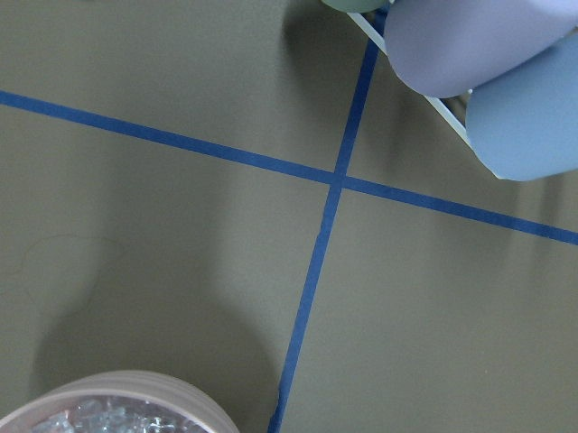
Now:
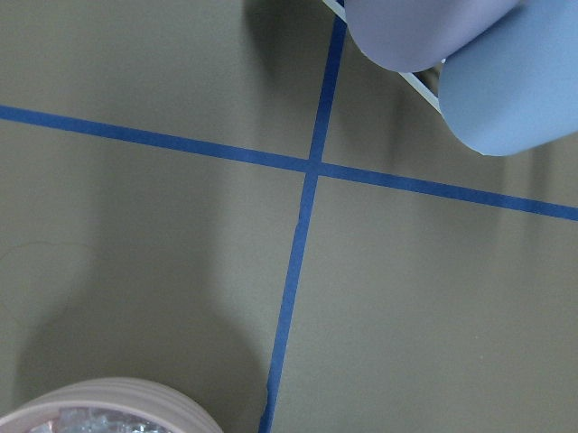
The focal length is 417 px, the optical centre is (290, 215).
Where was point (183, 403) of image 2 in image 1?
[203, 399]
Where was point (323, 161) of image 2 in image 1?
[348, 174]
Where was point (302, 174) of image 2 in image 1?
[327, 186]
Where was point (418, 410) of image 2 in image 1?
[422, 420]
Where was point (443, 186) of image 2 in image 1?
[460, 206]
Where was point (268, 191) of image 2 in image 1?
[293, 200]
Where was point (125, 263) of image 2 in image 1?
[151, 261]
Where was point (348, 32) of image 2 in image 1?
[381, 53]
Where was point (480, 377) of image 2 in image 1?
[483, 391]
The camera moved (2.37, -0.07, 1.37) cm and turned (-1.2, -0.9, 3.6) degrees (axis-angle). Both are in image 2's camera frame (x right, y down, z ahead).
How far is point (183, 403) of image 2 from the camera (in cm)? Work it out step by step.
Match in image 1: (203, 399)
Lens distortion: small
Corrected for the turn = (203, 399) rotated by (1.2, 0.9, -3.6) degrees = (222, 393)
Shift in x = 222 - 183 = 39 px
Pixels from centre = 222 - 290 = -68 px
Depth = (focal length × move right - pixels from centre × move ahead) / shift = (417 × 2.37 - (-68) × 1.37) / 39 = (988.29 - (-93.16)) / 39 = 1081.45 / 39 = 27.7 cm
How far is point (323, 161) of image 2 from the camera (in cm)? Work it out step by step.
Match in image 1: (348, 174)
Lens distortion: small
Corrected for the turn = (348, 174) rotated by (1.2, 0.9, -3.6) degrees = (352, 161)
Shift in x = 352 - 323 = 29 px
Pixels from centre = 352 - 290 = 62 px
Depth = (focal length × move right - pixels from centre × move ahead) / shift = (417 × 2.37 - 62 × 1.37) / 29 = (988.29 - 84.94) / 29 = 903.35 / 29 = 31.2 cm
